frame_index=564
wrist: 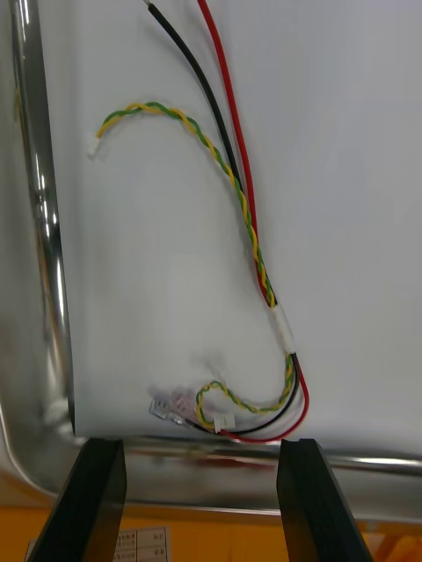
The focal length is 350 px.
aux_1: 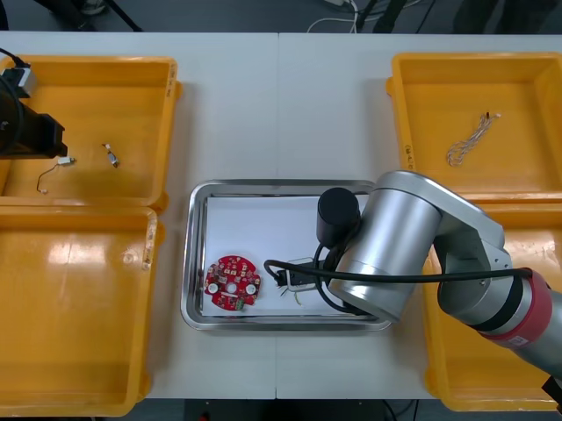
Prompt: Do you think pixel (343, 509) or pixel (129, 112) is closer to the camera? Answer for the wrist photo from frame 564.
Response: Depth-wise, of pixel (343, 509) and pixel (129, 112), the nearer is pixel (343, 509).

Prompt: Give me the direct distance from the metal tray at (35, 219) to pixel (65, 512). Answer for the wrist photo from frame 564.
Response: The Euclidean distance from the metal tray at (35, 219) to pixel (65, 512) measures 9cm.

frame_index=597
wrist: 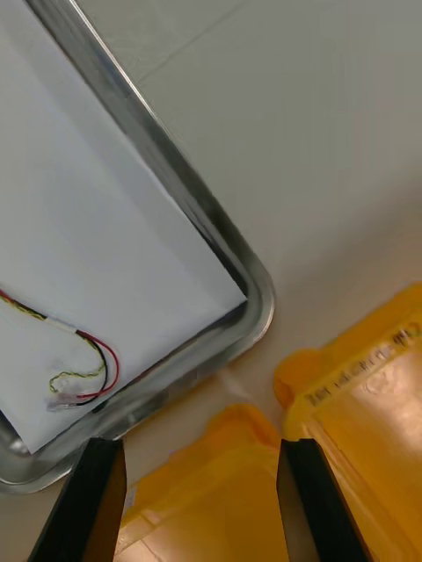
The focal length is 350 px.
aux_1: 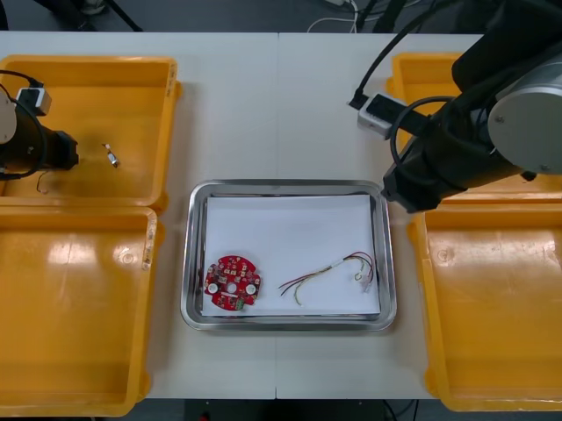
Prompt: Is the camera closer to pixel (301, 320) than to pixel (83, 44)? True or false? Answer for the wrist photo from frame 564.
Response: False

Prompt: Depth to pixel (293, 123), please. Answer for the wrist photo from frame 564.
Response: Pixel (293, 123) is at a depth of 11cm.

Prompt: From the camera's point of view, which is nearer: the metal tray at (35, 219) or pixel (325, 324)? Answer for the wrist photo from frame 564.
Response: Between the metal tray at (35, 219) and pixel (325, 324), the one that comes first in depth is the metal tray at (35, 219).

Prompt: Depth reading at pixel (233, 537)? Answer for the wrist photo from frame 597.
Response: From the lens, pixel (233, 537) is about 29cm away.

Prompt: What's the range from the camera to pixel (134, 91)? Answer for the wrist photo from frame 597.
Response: The depth of pixel (134, 91) is 22cm.

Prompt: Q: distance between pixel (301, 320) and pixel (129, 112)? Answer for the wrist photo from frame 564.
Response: Pixel (129, 112) lies at a distance from pixel (301, 320) of about 10cm.

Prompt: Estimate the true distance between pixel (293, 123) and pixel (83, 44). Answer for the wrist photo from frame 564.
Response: The actual distance between pixel (293, 123) and pixel (83, 44) is close to 7cm.

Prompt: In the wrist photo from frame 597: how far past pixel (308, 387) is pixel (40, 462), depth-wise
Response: Seen from the camera, pixel (40, 462) lies further off than pixel (308, 387) by about 6cm.

